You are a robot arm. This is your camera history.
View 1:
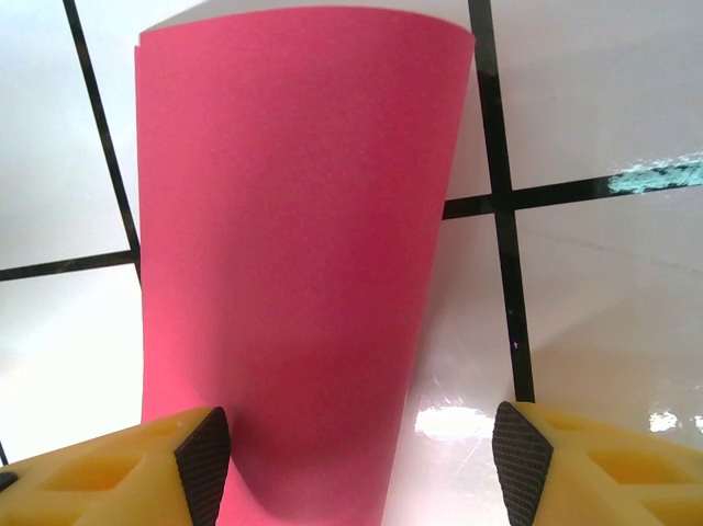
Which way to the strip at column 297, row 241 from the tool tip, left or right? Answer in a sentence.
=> To bring the tool in line with the strip at column 297, row 241, nudge it left.
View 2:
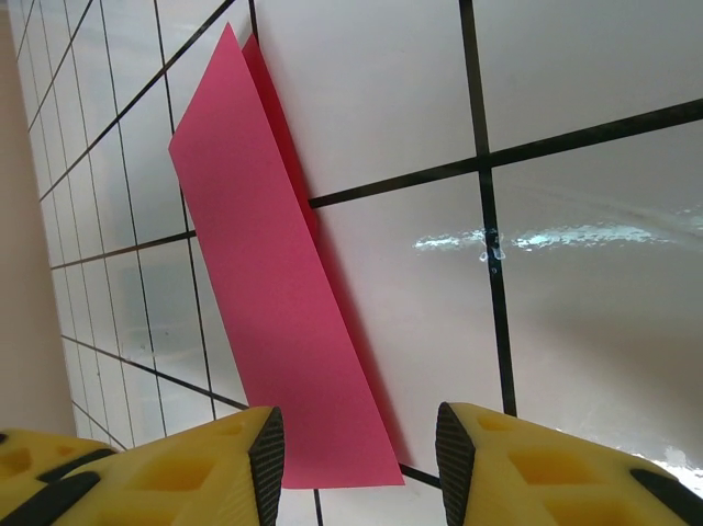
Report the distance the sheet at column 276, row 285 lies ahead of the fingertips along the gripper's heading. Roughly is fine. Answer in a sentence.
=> For the fingertips to be even with the sheet at column 276, row 285, the arm must advance 4 inches.
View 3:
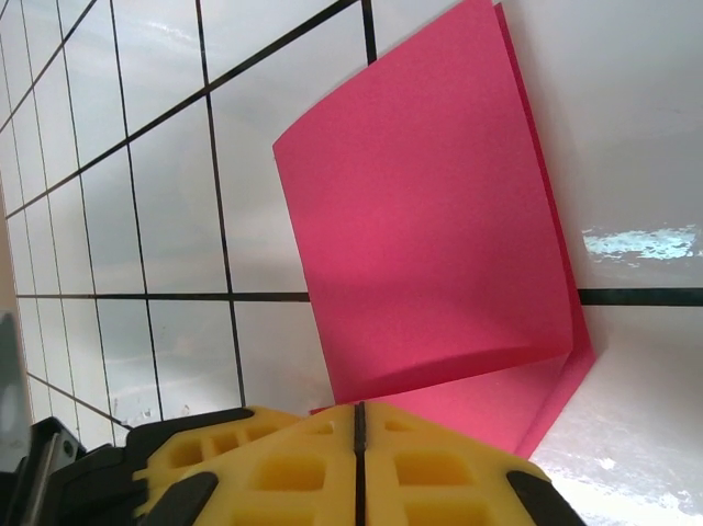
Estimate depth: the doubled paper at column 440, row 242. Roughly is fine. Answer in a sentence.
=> Along the camera's viewing axis, the doubled paper at column 440, row 242 is 5 inches out.
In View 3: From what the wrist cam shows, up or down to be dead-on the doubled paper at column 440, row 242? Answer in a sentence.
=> To face the doubled paper at column 440, row 242 head-on, the arm should shift in its camera frame up.
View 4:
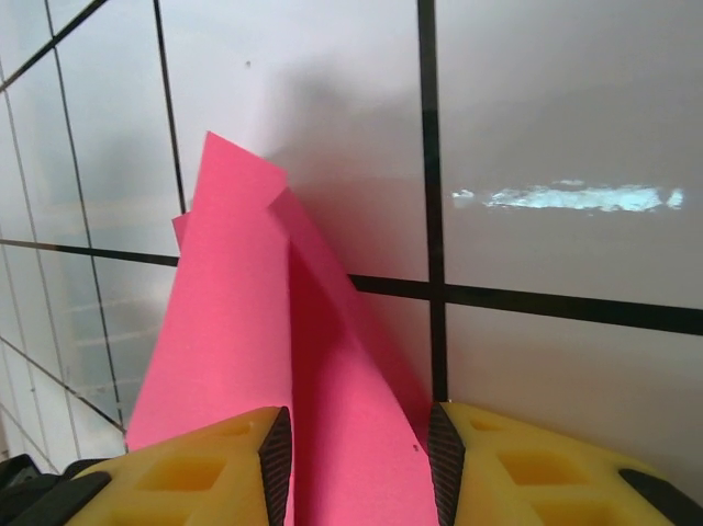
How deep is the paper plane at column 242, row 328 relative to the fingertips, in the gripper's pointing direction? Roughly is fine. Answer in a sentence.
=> In the gripper's forward direction, the gap from the tips to the paper plane at column 242, row 328 measures 2 inches.
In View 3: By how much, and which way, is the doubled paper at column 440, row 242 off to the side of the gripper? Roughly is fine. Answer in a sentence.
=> Laterally, the doubled paper at column 440, row 242 lies away from the gripper tips by 1 inch right.
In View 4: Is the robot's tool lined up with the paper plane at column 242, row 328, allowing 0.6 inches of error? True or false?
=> false
